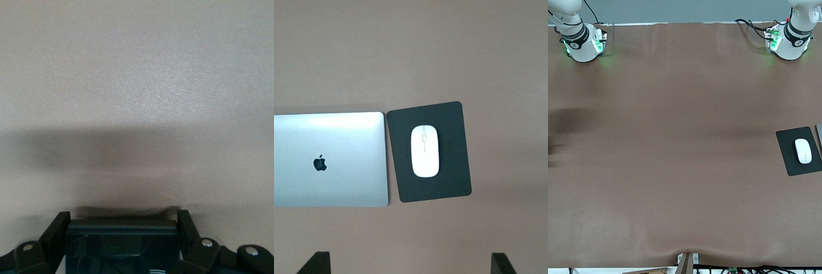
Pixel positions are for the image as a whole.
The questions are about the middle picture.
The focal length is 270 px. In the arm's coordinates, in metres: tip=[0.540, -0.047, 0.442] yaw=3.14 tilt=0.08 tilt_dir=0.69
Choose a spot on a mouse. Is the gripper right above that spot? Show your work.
Mouse: at (425, 151)
Spot straight below the gripper: (434, 165)
Error right in the picture ≈ -0.018 m
Error up in the picture ≈ 0.032 m
Picture right, in the arm's axes = (cos(yaw), sin(yaw)) = (cos(3.14), sin(3.14)) = (-1.000, 0.002)
Picture up, in the arm's axes = (-sin(yaw), cos(yaw)) = (-0.002, -1.000)
Move = error right * picture right + error up * picture up = -0.018 * (-1.000, 0.002) + 0.032 * (-0.002, -1.000) = (0.018, -0.032) m
Goal = tip + move = (0.540, -0.047) + (0.018, -0.032) = (0.558, -0.079) m
Length of the move = sqrt(0.018^2 + (-0.032)^2) = 0.037 m
Lined up (within 0.02 m)? 0.037 >= 0.02, so no
